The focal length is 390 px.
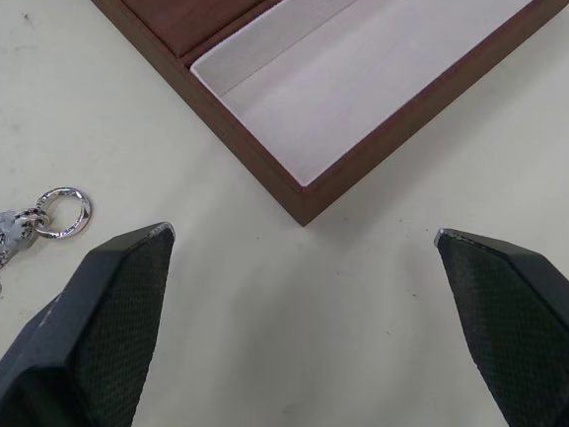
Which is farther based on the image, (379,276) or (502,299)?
(379,276)

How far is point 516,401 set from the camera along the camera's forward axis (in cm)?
7.2

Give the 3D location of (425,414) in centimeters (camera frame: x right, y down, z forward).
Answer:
(4.1, 5.8, 11.2)

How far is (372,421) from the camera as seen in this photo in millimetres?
114

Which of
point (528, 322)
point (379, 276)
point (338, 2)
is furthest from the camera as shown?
point (338, 2)

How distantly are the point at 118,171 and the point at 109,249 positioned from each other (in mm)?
79

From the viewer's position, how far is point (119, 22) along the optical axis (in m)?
0.154

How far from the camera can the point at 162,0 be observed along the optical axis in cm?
13.9

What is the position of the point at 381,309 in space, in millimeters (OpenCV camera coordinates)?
(32, 31, 127)

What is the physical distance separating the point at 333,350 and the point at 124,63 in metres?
0.142

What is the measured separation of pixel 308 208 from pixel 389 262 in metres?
0.035

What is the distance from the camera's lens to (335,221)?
13.8cm

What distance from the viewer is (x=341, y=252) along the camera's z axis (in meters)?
0.134

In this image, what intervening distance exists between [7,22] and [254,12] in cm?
12.3

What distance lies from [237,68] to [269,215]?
60mm

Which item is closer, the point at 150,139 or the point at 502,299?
the point at 502,299

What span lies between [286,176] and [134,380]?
6.7 centimetres

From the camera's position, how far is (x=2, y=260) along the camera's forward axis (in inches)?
5.18

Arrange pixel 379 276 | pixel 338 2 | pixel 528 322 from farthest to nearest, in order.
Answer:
pixel 338 2
pixel 379 276
pixel 528 322

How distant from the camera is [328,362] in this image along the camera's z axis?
0.397ft

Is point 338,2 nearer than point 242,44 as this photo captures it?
No

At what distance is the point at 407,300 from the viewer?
12.8cm

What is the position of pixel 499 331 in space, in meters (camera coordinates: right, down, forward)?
(0.043, 0.023, 0.077)
